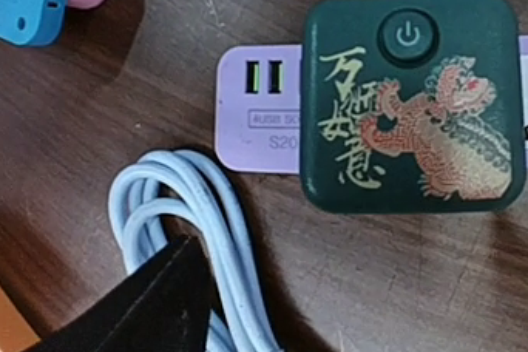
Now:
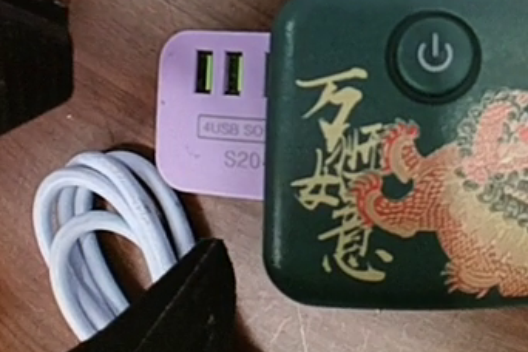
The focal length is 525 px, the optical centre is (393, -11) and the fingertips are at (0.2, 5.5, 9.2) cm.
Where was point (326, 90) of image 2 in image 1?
[339, 62]
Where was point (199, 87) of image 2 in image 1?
[249, 88]
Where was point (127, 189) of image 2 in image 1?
[189, 176]
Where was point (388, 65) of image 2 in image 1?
[378, 43]
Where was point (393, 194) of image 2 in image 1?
[384, 128]
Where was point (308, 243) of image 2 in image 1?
[329, 164]
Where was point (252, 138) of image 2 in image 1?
[291, 125]
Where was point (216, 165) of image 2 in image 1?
[264, 148]
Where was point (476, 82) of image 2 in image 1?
[437, 52]
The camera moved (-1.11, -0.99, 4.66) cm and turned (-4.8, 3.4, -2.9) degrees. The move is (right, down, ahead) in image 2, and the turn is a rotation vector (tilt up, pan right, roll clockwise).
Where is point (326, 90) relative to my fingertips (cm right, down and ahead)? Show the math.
In image 1: (339, 62)
Lens distortion: small
With the camera's turn undone = (339, 62) rotated by (4.8, -3.4, 2.9) degrees = (305, 14)
Parallax in y = 14 - 90 = -76 px
Pixels from centre = 14 - (-11) = 25 px
Depth = (focal length * move down - pixels from centre * move ahead) / parallax = (525 * (-0.99) - 25 * 4.66) / (-76) = (-519.75 - 116.5) / (-76) = -636.25 / (-76) = 8.4 cm
Right of the camera = (x - centre x) * depth / focal length = (326 - 393) * 8.4 / 525 = -1.1 cm
Down from the camera = (y - centre y) * depth / focal length = (90 - (-11)) * 8.4 / 525 = 1.6 cm
Offset = (right, down, depth) - fingertips = (-1.1, 1.6, 8.4) - (0.2, 5.5, 9.2) = (-1.3, -3.9, -0.8) cm
Between the fingers? no
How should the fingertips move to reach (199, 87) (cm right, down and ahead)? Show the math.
In image 1: (249, 88)
Lens distortion: large, but it mostly cancels out here
With the camera's turn undone = (249, 88) rotated by (4.8, -3.4, 2.9) degrees = (213, 36)
Parallax in y = 36 - 87 = -51 px
Pixels from centre = 36 - (-11) = 47 px
Depth = (focal length * move down - pixels from centre * move ahead) / parallax = (525 * (-0.99) - 47 * 4.66) / (-51) = (-519.75 - 219.02) / (-51) = -738.77 / (-51) = 14.5 cm
Right of the camera ~ -5.7 cm
Down from the camera ~ 2.9 cm
Offset = (right, down, depth) - fingertips = (-5.7, 2.9, 14.5) - (0.2, 5.5, 9.2) = (-5.9, -2.6, 5.3) cm
Between the fingers? no
